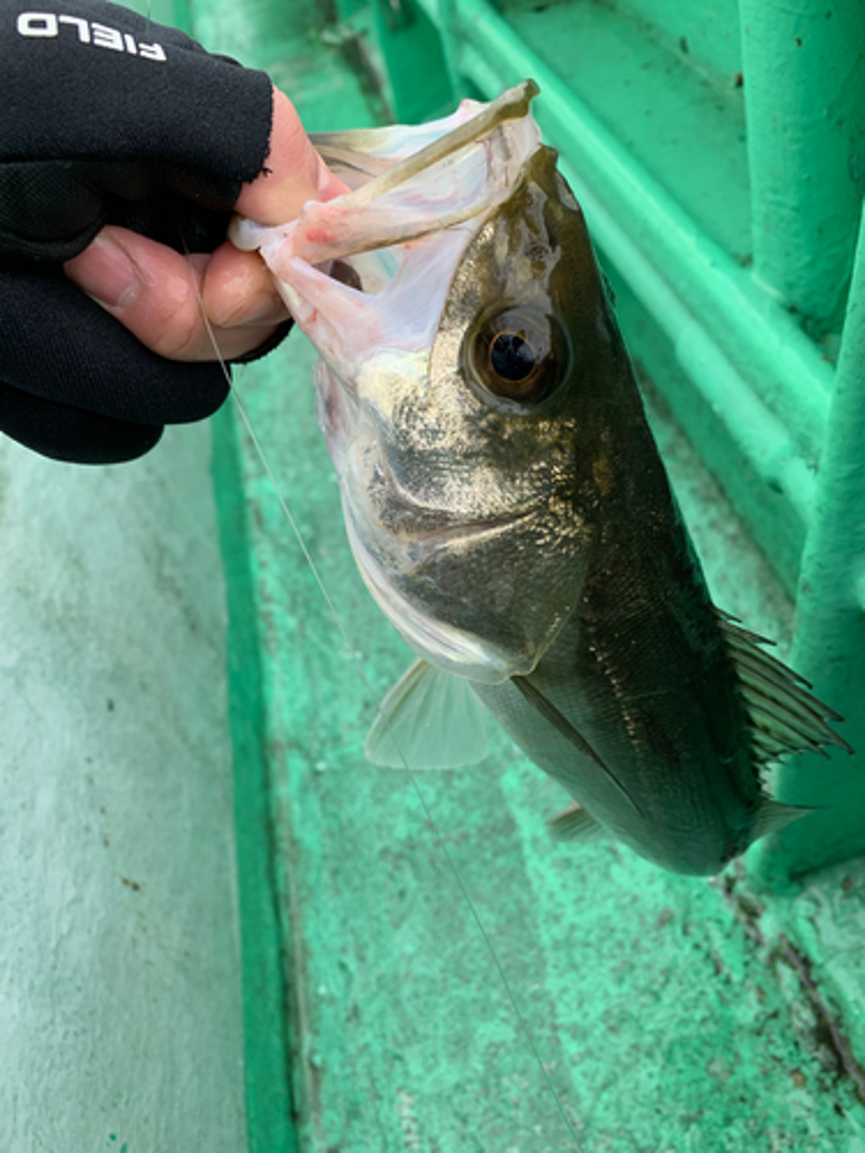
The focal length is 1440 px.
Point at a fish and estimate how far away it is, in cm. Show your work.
Location: (522, 496)
Edge pixels: (370, 130), (695, 870)
Size in the image = sqrt((695 - 370)^2 + (870 - 130)^2) = 808 px
Physical size: about 19.0 cm
Distance from the camera = focal length * physical size / size in the image = 1440 * 19.0 / 808 = 33.9 cm
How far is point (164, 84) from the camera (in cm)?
31.8
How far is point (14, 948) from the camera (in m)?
0.391
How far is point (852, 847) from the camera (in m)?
0.487
